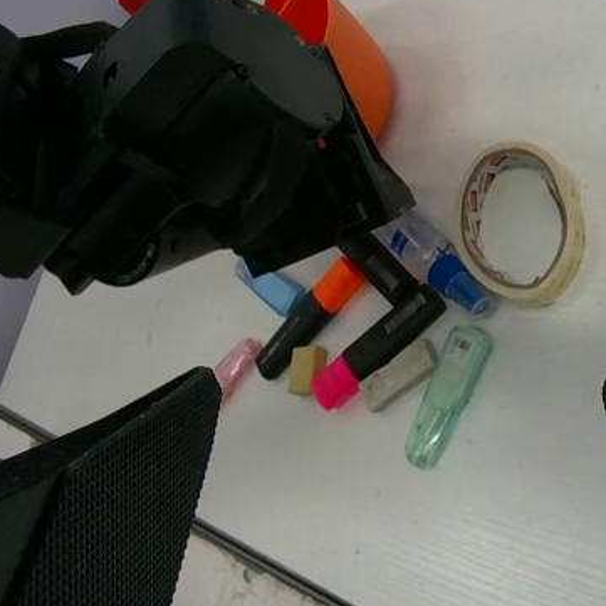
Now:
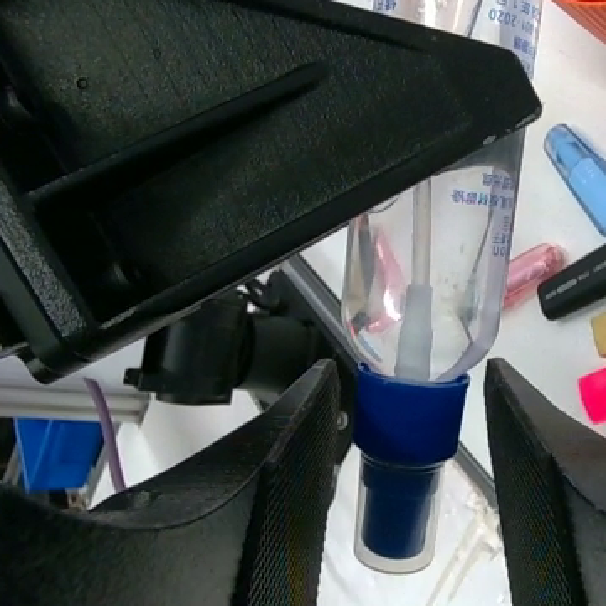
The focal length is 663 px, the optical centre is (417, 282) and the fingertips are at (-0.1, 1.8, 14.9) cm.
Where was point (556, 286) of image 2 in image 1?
[266, 352]
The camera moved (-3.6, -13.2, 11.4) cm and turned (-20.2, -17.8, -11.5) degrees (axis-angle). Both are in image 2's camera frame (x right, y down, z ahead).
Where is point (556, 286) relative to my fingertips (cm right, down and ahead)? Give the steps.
In image 1: (266, 352)
Lens distortion: small
Corrected for the turn = (266, 352) rotated by (20.2, 17.8, 11.5) degrees = (487, 104)
Parallax in y = 104 - 286 = -182 px
Pixels from centre = 104 - 282 = -178 px
Depth = (focal length × move down - pixels from centre × move ahead) / parallax = (663 × (-13.2) - (-178) × 11.4) / (-182) = (-8751.6 - (-2029.2)) / (-182) = -6722.4 / (-182) = 36.9 cm
Right of the camera = (x - centre x) × depth / focal length = (556 - 417) × 36.9 / 663 = 7.7 cm
Down from the camera = (y - centre y) × depth / focal length = (286 - 282) × 36.9 / 663 = 0.2 cm
From the fingertips = (right, down, depth) - fingertips = (7.7, 0.2, 36.9) - (-0.1, 1.8, 14.9) = (7.8, -1.6, 22.0) cm
Between the fingers? no
